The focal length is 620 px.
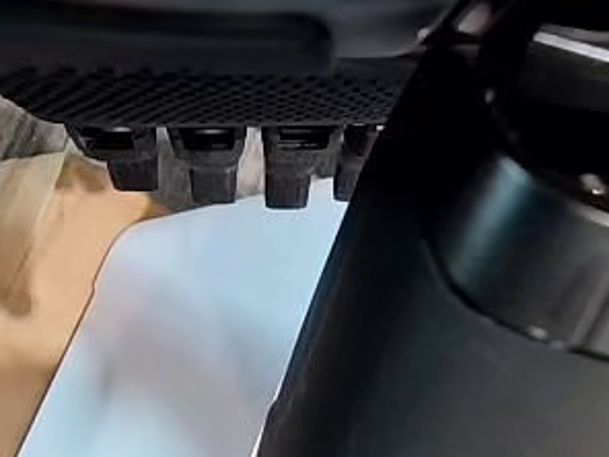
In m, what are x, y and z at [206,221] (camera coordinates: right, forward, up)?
(-0.065, 0.414, 0.005)

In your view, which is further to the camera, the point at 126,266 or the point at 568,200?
the point at 126,266

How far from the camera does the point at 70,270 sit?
0.473 meters

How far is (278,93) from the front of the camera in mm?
92

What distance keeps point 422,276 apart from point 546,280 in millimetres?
11

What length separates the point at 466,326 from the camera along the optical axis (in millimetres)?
64

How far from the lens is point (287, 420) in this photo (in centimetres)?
8.7

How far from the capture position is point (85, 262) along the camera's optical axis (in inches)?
18.88

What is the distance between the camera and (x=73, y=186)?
0.474m

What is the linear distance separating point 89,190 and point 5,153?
0.531 ft

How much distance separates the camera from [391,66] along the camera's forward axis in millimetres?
82

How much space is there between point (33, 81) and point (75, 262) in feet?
1.356

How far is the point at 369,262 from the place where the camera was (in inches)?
2.80

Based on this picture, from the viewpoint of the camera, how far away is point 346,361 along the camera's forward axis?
0.075 m

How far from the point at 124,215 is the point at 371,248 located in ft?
1.487

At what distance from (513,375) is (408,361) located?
1.1cm

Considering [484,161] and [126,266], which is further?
[126,266]

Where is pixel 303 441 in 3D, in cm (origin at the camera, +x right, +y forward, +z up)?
(0.0, 8.2, -2.8)

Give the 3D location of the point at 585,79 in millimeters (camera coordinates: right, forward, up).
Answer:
(26, 62, 14)

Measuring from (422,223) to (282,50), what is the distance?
0.023 m
